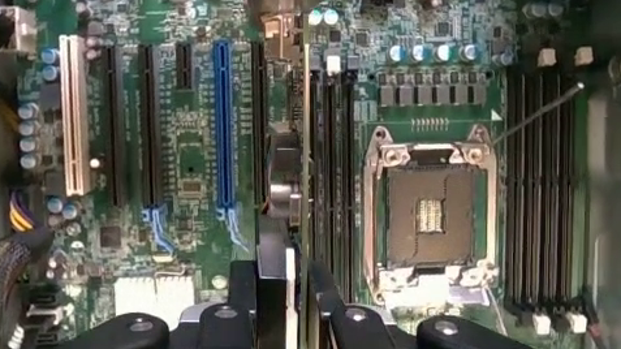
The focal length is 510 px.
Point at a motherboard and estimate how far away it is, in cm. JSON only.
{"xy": [164, 110], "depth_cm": 28.7}
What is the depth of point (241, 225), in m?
0.290
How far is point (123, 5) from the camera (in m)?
0.284
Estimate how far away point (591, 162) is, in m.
0.289
